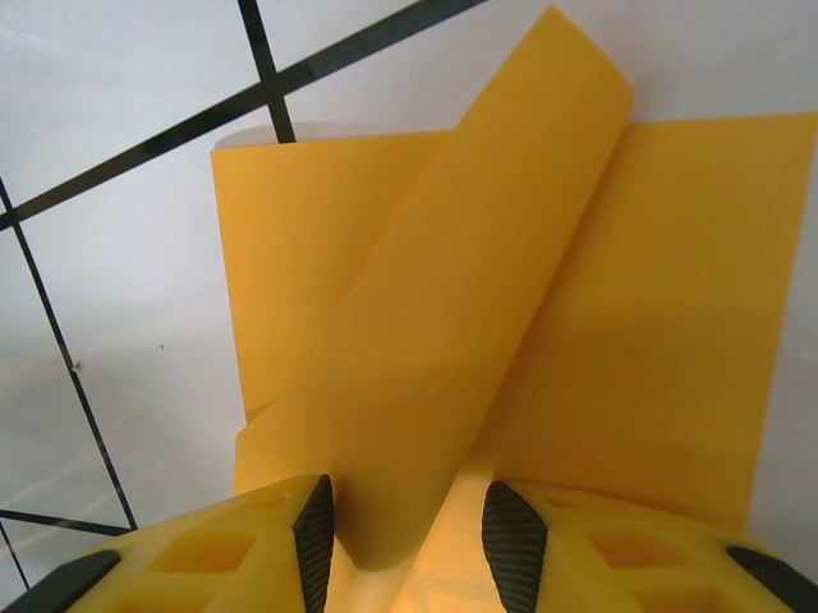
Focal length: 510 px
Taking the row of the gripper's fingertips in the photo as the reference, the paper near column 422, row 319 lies above it.
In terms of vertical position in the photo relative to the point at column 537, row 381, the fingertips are further down.
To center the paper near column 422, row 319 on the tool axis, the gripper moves 0 millimetres right and 35 millimetres up.
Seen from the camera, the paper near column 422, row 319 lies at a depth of 80 millimetres.
